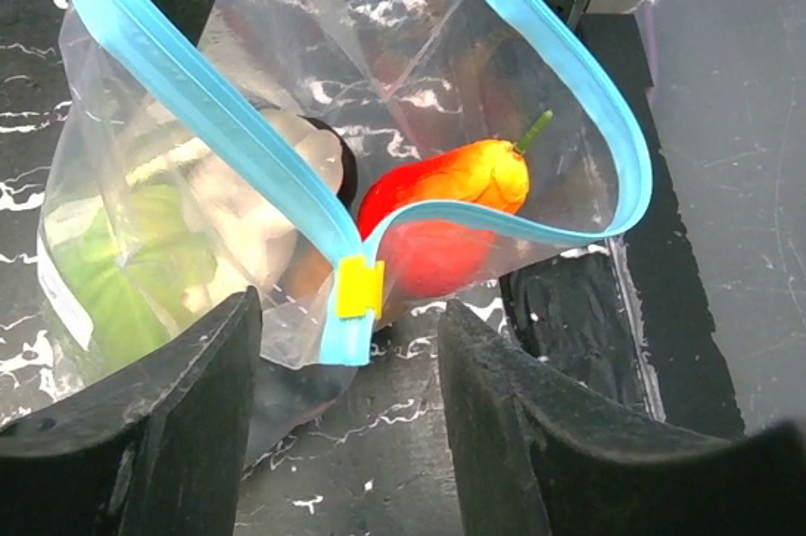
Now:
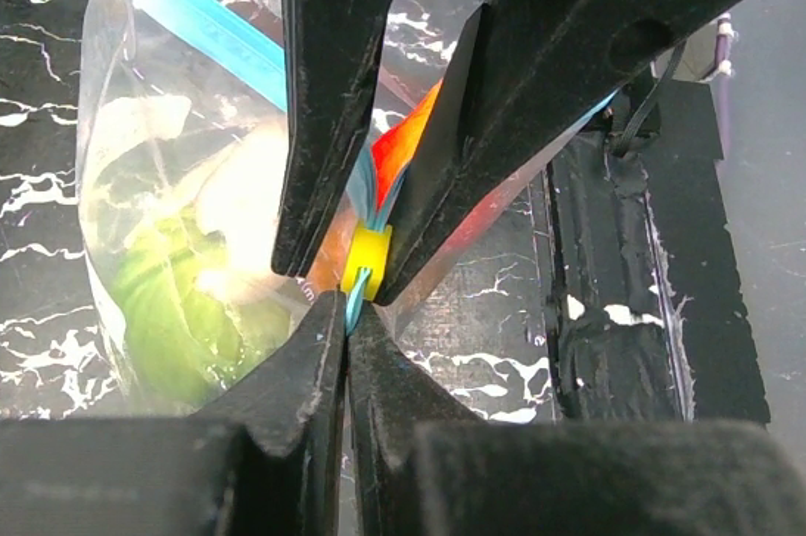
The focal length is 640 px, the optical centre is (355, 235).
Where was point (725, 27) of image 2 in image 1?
out of view
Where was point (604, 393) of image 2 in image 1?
[558, 324]
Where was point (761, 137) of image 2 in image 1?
[688, 60]
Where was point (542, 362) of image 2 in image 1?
[497, 303]
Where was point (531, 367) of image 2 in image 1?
[486, 308]
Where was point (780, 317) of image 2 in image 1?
[718, 231]
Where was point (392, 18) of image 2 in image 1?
out of view
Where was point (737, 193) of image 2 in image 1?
[669, 117]
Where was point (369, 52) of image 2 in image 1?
moved
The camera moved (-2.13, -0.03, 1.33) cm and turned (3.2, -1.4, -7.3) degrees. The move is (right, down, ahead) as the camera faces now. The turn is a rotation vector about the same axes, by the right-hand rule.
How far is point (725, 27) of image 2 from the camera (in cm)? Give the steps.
In image 1: out of view, so can't triangulate
Depth ≈ 48.2 cm
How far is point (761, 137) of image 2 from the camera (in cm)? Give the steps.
In image 1: (688, 60)
Lens distortion: small
Without the rotation = (688, 60) rotated by (-3.2, 1.4, 7.3) degrees = (721, 140)
Disparity in x = 721 − 761 = -40 px
Pixels from centre = 721 − 355 = 366 px
Depth = (focal length × move right − pixels from centre × move ahead) ÷ disparity = (640 × (-2.13) − 366 × 1.33) ÷ (-40) = (-1363.2 − 486.78) ÷ (-40) = -1849.98 ÷ (-40) = 46.2 cm
